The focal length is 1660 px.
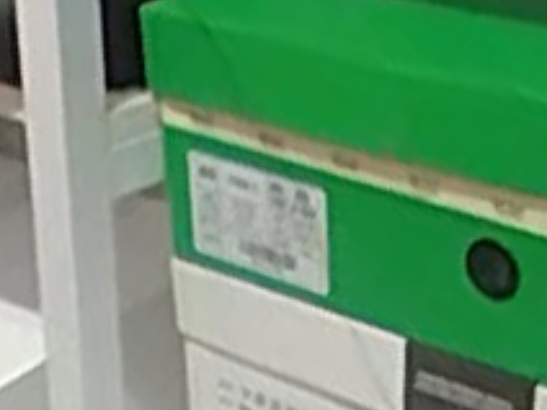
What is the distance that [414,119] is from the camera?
63.6cm

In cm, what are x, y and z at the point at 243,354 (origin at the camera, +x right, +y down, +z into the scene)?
(-1.3, 6.7, 74.9)

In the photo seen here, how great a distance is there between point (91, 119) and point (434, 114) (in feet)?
0.501

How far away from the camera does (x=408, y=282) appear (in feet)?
2.190

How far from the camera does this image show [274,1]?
0.704 meters

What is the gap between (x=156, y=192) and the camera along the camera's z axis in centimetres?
74.6

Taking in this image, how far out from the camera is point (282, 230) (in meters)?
0.700

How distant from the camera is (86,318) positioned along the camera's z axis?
734 millimetres

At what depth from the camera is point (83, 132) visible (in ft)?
2.289

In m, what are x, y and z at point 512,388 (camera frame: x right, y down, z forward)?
(0.094, 0.072, 0.649)

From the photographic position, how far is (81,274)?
0.729 metres

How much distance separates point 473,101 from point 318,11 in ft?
0.331

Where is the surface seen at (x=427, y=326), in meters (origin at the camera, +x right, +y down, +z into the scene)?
(0.062, 0.049, 0.669)

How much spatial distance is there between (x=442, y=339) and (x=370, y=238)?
50 mm

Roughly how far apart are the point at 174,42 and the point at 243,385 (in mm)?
158

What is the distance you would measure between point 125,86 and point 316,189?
4.34 inches

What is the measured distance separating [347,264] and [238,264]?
0.063 metres

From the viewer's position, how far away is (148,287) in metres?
0.773
